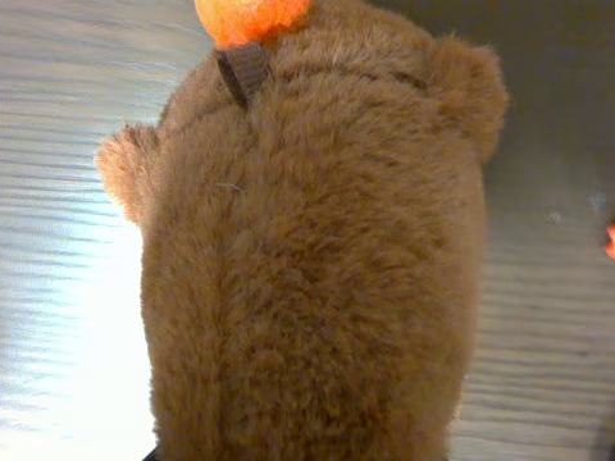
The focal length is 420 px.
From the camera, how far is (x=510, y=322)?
150mm

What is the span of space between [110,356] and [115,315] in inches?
0.73

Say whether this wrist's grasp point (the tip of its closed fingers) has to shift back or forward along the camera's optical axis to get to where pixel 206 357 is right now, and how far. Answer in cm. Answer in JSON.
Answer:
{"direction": "back", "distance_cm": 3.7}

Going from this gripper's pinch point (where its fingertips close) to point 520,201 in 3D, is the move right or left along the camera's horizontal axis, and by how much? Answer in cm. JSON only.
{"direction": "right", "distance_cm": 7.2}

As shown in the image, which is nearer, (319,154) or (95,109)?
(319,154)

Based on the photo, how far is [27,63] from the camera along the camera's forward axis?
0.123 m

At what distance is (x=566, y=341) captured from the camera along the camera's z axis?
15.2 centimetres

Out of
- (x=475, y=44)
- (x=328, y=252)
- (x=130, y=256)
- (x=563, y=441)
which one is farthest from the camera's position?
(x=563, y=441)

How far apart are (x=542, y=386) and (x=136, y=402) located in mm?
157

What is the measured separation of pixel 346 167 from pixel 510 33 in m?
0.089

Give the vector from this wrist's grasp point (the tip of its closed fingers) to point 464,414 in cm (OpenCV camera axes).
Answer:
(6.4, 3.7, 6.8)

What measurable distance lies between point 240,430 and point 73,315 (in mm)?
123

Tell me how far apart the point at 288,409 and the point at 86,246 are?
4.56 inches

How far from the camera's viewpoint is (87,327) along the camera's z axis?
0.499 ft

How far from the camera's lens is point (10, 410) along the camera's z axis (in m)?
0.165

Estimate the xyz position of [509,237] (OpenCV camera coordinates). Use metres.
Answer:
(0.067, 0.002, 0.140)

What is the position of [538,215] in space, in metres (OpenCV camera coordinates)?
(0.075, -0.005, 0.137)

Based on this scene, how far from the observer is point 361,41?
0.237 ft

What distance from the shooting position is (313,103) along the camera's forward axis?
0.220 ft

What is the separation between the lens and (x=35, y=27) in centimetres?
12.0

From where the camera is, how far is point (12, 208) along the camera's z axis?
13.8cm

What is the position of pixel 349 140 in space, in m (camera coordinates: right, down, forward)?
(0.006, -0.014, 0.066)

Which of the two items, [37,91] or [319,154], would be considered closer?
[319,154]

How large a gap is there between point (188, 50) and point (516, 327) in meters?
0.144

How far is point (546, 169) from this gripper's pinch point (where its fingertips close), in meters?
0.102

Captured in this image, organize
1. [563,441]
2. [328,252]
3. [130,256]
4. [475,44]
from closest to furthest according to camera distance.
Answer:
1. [328,252]
2. [475,44]
3. [130,256]
4. [563,441]

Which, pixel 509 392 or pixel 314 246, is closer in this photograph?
pixel 314 246
